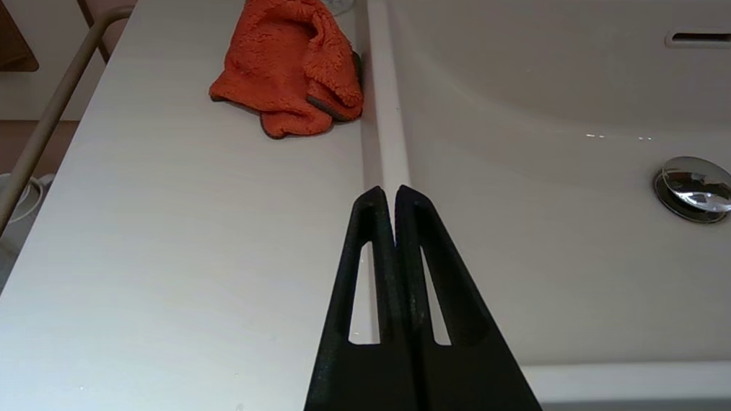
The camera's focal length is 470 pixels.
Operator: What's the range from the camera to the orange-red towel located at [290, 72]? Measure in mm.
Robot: ~364 mm
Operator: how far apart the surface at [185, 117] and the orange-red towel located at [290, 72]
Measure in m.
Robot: ~0.092 m
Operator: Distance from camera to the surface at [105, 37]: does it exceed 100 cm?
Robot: no
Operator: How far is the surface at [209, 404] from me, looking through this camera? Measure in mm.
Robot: ~234 mm
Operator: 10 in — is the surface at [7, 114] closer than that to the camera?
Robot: no
